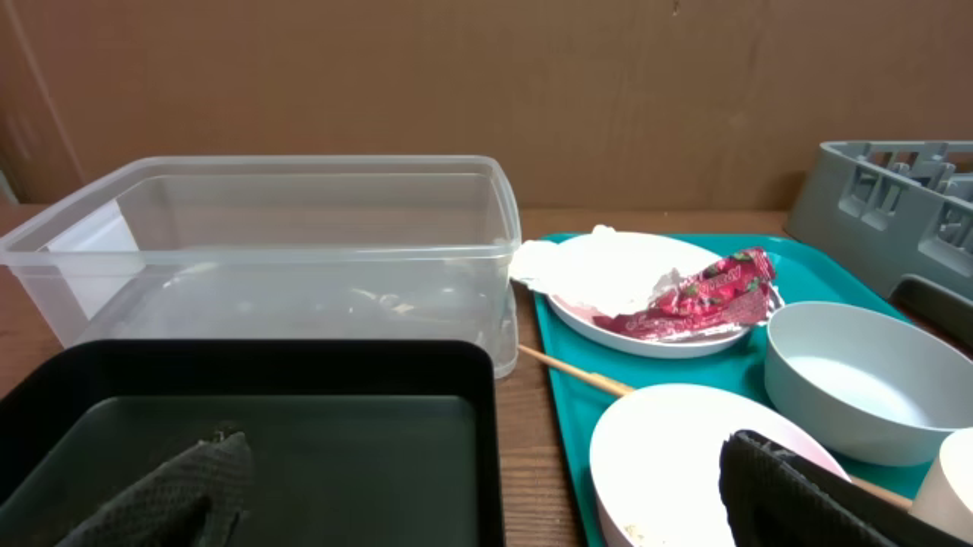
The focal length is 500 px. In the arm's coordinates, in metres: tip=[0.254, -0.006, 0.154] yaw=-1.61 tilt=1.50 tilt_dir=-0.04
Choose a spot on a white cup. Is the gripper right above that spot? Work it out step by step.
White cup: pixel (944, 499)
Where the gripper would land: below the image
Offset right in the image: about 0.173 m
Offset up in the image: about 0.051 m
Image right, in the arm's axes = (cos(yaw), sin(yaw)) = (cos(-1.61), sin(-1.61)) = (-0.039, -0.999)
Image up, in the arm's axes = (-sin(yaw), cos(yaw)) = (0.999, -0.039)
Move = offset right * image right + offset up * image up = 0.173 * (-0.039, -0.999) + 0.051 * (0.999, -0.039) = (0.044, -0.175) m
Goal = tip + move = (0.254, -0.006) + (0.044, -0.175) = (0.298, -0.181) m
Length of the move = sqrt(0.044^2 + (-0.175)^2) = 0.180 m
Lined up (within 0.02 m)? 0.180 >= 0.02, so no
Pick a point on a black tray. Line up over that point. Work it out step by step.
Black tray: pixel (362, 415)
Where the gripper would land: below the image
Offset right in the image: about -0.073 m
Offset up in the image: about 0.162 m
Image right, in the arm's axes = (cos(yaw), sin(yaw)) = (cos(-1.61), sin(-1.61)) = (-0.039, -0.999)
Image up, in the arm's axes = (-sin(yaw), cos(yaw)) = (0.999, -0.039)
Move = offset right * image right + offset up * image up = -0.073 * (-0.039, -0.999) + 0.162 * (0.999, -0.039) = (0.165, 0.067) m
Goal = tip + move = (0.254, -0.006) + (0.165, 0.067) = (0.419, 0.061) m
Length of the move = sqrt(0.165^2 + 0.067^2) = 0.178 m
Lined up before moving (within 0.02 m)? 0.178 >= 0.02, so no
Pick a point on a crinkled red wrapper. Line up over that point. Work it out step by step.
Crinkled red wrapper: pixel (721, 297)
Where the gripper would land: below the image
Offset right in the image: about 0.179 m
Offset up in the image: about 0.246 m
Image right, in the arm's axes = (cos(yaw), sin(yaw)) = (cos(-1.61), sin(-1.61)) = (-0.039, -0.999)
Image up, in the arm's axes = (-sin(yaw), cos(yaw)) = (0.999, -0.039)
Move = offset right * image right + offset up * image up = 0.179 * (-0.039, -0.999) + 0.246 * (0.999, -0.039) = (0.239, -0.188) m
Goal = tip + move = (0.254, -0.006) + (0.239, -0.188) = (0.493, -0.194) m
Length of the move = sqrt(0.239^2 + (-0.188)^2) = 0.304 m
Lined up before moving (within 0.02 m)? 0.304 >= 0.02, so no
